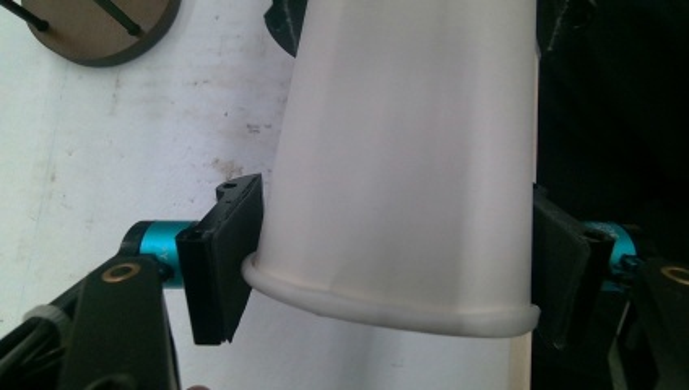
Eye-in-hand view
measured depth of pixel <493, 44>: 7.7 cm
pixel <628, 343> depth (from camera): 6.8 cm
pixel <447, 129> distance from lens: 7.2 cm
